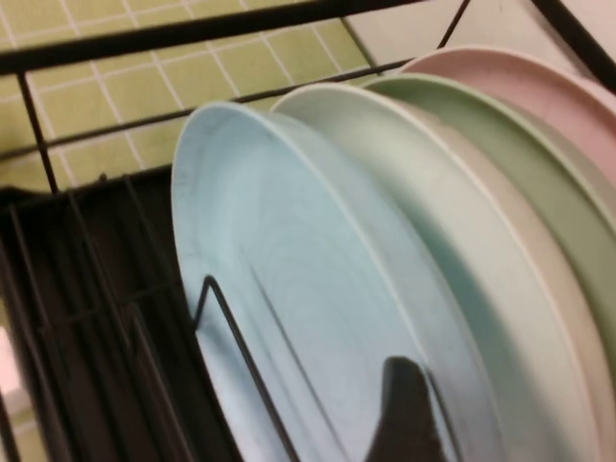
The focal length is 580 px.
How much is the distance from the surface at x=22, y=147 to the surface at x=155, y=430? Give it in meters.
0.185 meters.
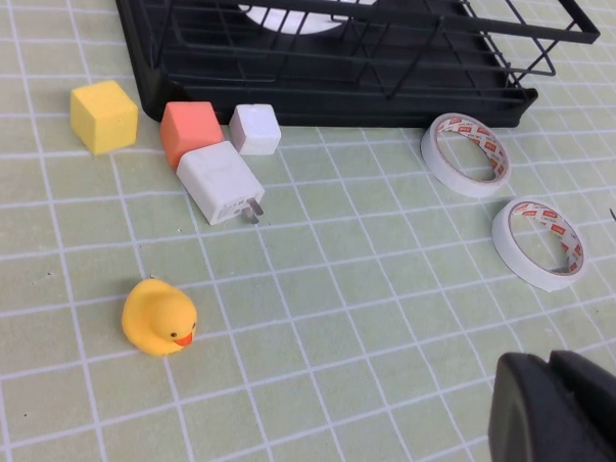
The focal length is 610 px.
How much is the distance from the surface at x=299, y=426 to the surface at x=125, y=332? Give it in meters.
0.128 meters.
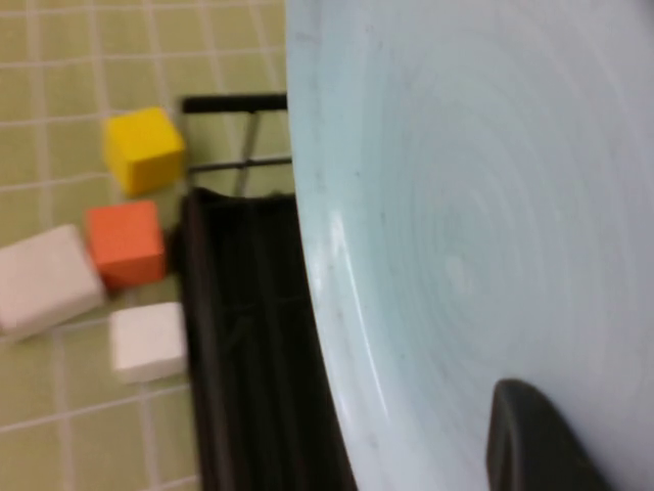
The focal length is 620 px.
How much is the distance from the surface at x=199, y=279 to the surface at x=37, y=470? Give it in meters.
0.123 meters.
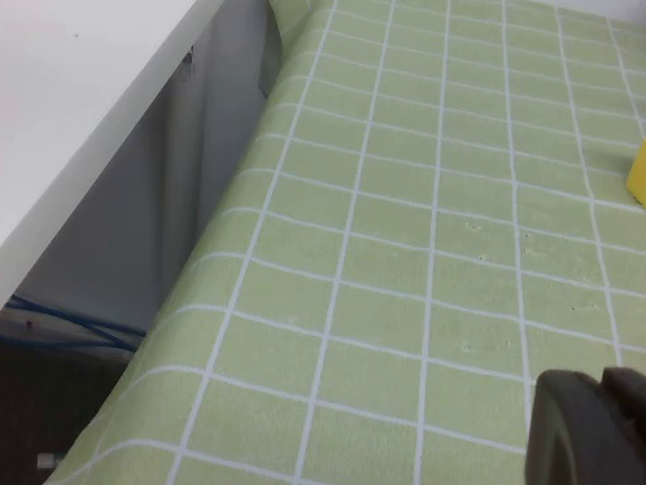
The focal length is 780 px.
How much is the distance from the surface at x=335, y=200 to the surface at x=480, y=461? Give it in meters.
0.178 meters.
